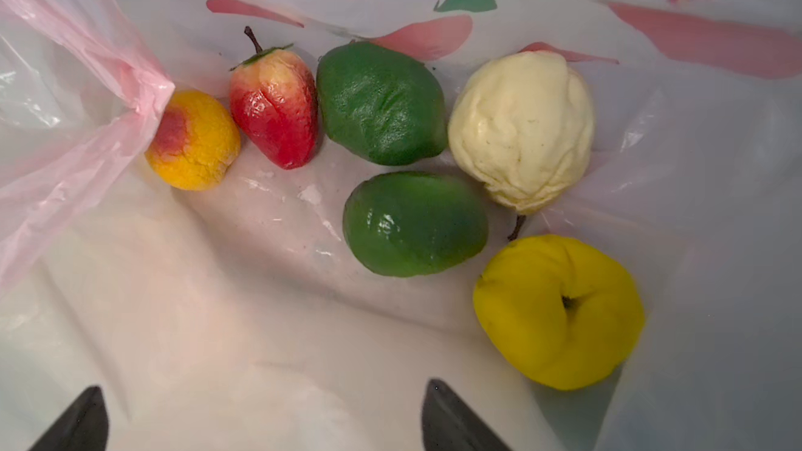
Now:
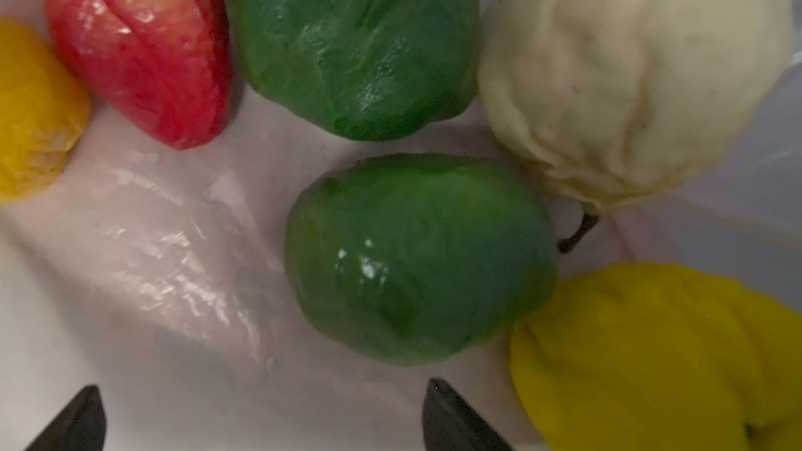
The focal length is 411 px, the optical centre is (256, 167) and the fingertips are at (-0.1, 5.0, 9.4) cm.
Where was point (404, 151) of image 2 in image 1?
[407, 170]
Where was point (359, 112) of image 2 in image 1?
[381, 148]
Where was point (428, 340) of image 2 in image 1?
[412, 256]
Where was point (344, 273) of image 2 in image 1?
[371, 224]
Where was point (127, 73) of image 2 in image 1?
[268, 126]
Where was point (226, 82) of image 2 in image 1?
[315, 133]
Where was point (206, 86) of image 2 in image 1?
[305, 134]
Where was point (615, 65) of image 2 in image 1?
[502, 131]
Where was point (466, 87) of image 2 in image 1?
[437, 139]
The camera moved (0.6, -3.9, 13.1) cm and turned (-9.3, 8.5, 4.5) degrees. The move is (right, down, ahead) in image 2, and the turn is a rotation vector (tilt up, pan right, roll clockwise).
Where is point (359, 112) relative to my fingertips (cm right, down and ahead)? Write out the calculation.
In image 1: (381, 148)
Lens distortion: small
With the camera's turn undone = (381, 148) rotated by (9.3, -8.5, -4.5) degrees = (314, 74)
Parallax in x = 314 - 359 = -45 px
Pixels from centre = 314 - 256 = 58 px
Depth = (focal length * move right - pixels from centre * move ahead) / parallax = (411 * 0.6 - 58 * 13.1) / (-45) = (246.6 - 759.8) / (-45) = -513.2 / (-45) = 11.4 cm
Right of the camera = (x - centre x) * depth / focal length = (359 - 256) * 11.4 / 411 = 2.9 cm
Down from the camera = (y - centre y) * depth / focal length = (112 - 167) * 11.4 / 411 = -1.5 cm
Offset = (right, down, depth) - fingertips = (2.9, -1.5, 11.4) - (-0.1, 5.0, 9.4) = (3.0, -6.5, 2.0) cm
Between the fingers? no
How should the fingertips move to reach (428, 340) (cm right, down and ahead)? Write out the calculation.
In image 1: (412, 256)
Lens distortion: small
With the camera's turn undone = (412, 256) rotated by (9.3, -8.5, -4.5) degrees = (347, 176)
Parallax in y = 176 - 340 = -164 px
Pixels from centre = 176 - 167 = 9 px
Depth = (focal length * move down - pixels from centre * move ahead) / parallax = (411 * (-3.9) - 9 * 13.1) / (-164) = (-1602.9 - 117.9) / (-164) = -1720.8 / (-164) = 10.5 cm
Right of the camera: about 4.4 cm
Down from the camera: about 4.1 cm
Offset = (right, down, depth) - fingertips = (4.4, 4.1, 10.5) - (-0.1, 5.0, 9.4) = (4.5, -0.9, 1.1) cm
Between the fingers? maybe
